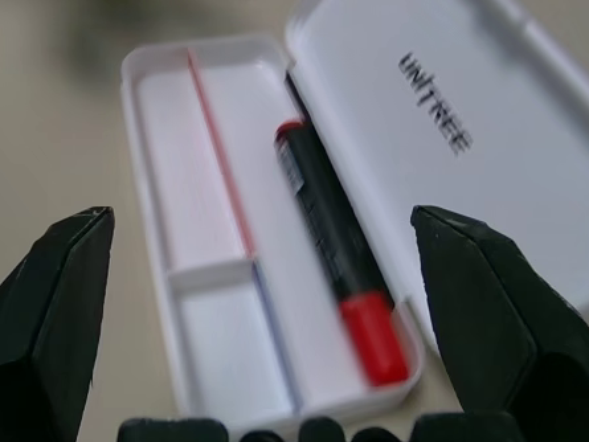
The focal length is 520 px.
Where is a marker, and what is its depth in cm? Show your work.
Pixel: (346, 256)
Opposite edges: (292, 121), (396, 382)
Size in the image = sqrt((396 - 292)^2 + (382 - 121)^2) = 281 px
Real size ≈ 11.6 cm
Depth = focal length * real size / size in the image = 520 * 11.6 / 281 = 21.5 cm
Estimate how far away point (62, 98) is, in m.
0.26
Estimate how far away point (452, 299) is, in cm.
10.3
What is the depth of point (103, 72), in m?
0.28
